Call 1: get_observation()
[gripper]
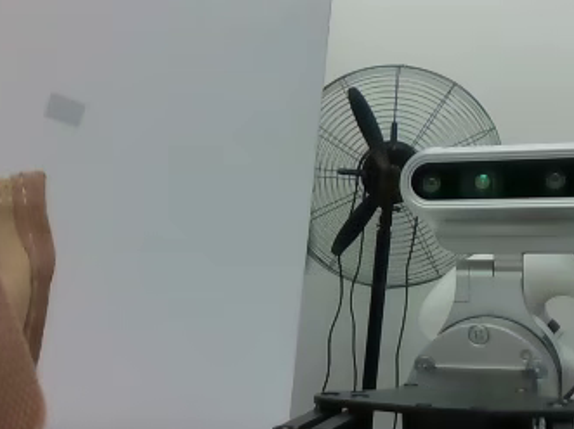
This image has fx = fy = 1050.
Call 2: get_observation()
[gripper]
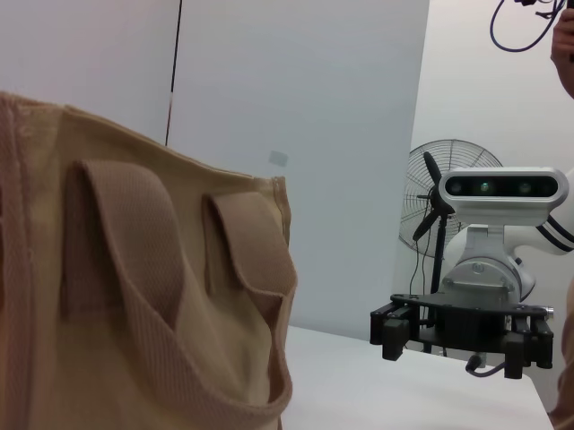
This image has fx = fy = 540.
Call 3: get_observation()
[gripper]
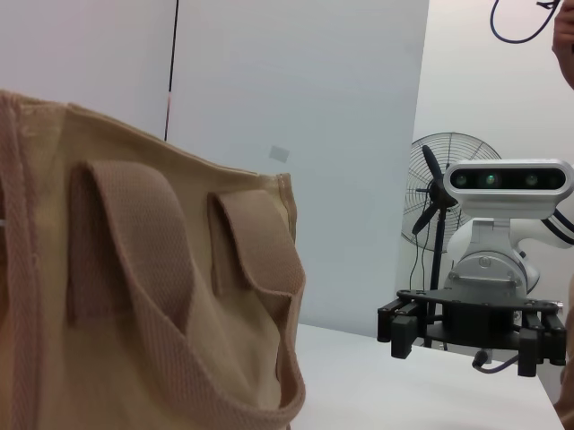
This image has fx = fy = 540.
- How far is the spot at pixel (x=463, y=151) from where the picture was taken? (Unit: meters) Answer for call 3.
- 2.40 m.
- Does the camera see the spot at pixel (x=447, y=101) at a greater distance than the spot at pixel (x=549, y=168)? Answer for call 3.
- Yep.
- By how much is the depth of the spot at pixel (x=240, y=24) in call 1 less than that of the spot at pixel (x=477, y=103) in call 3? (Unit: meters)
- 1.50 m.
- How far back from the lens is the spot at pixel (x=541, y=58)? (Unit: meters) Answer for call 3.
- 2.28 m.
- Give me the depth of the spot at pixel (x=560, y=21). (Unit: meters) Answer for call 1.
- 2.43 m.
